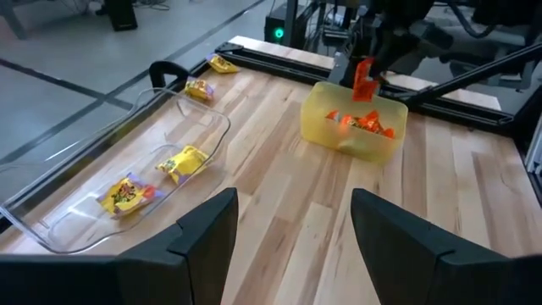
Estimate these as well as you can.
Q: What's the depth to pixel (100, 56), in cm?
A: The camera is separated from pixel (100, 56) by 256 cm.
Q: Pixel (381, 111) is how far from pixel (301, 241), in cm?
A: The actual distance between pixel (301, 241) and pixel (381, 111) is close to 31 cm.
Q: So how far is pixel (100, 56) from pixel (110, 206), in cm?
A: In the real scene, pixel (100, 56) and pixel (110, 206) are separated by 279 cm, point to point.
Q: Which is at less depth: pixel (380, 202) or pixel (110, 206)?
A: Between pixel (110, 206) and pixel (380, 202), the nearer to the camera turns out to be pixel (380, 202).
